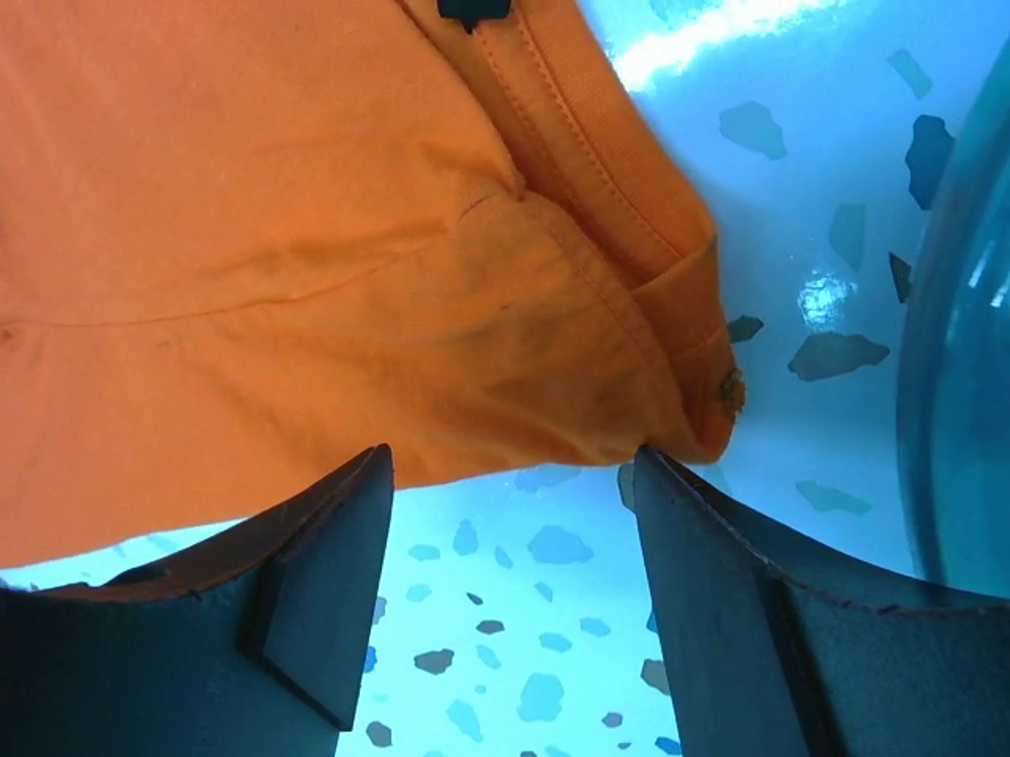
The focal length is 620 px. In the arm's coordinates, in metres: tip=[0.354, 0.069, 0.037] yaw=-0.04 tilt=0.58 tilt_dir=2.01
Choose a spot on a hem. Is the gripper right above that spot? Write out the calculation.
Hem: pixel (521, 396)
Going straight down, the gripper lands at: (532, 431)
Offset right in the image ≈ -0.003 m
Offset up in the image ≈ 0.010 m
Image right, in the arm's axes = (cos(yaw), sin(yaw)) = (cos(-0.04), sin(-0.04)) = (0.999, -0.040)
Image up, in the arm's axes = (-sin(yaw), cos(yaw)) = (0.040, 0.999)
Move = offset right × image right + offset up × image up = -0.003 × (0.999, -0.040) + 0.010 × (0.040, 0.999) = (-0.003, 0.010) m
Target = tip + move = (0.354, 0.069) + (-0.003, 0.010) = (0.351, 0.079) m
Distance to move = √((-0.003)² + 0.010²) = 0.010 m
Lined up (within 0.02 m)? 0.010 < 0.02, so yes
